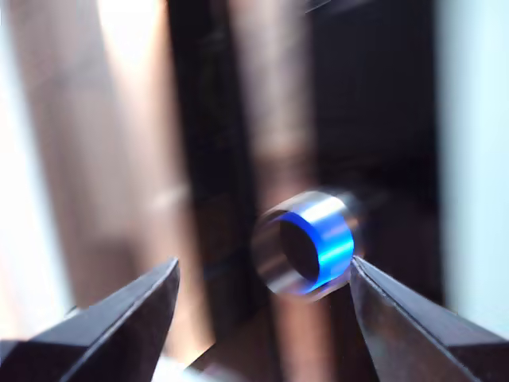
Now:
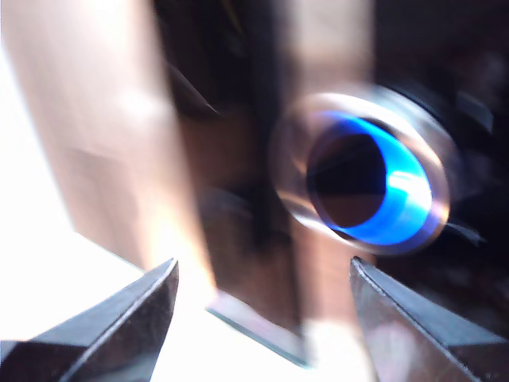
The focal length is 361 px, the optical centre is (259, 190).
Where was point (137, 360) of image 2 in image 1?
on the gripper
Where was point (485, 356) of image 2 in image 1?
on the gripper
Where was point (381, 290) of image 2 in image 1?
on the gripper
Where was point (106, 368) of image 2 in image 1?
on the gripper
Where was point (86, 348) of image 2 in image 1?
on the gripper
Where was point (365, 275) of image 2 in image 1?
on the gripper
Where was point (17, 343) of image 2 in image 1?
on the gripper
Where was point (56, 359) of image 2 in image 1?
on the gripper
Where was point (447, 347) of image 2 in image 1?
on the gripper
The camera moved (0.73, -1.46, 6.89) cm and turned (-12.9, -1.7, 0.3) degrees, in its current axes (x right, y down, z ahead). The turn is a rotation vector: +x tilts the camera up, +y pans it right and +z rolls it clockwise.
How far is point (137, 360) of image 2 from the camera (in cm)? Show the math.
Same point in image 1: it moves with the camera, so can't triangulate
Depth by eye ~ 9.7 cm
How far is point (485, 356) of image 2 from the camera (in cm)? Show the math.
Same point in image 1: it moves with the camera, so can't triangulate
Depth by eye ~ 6.6 cm
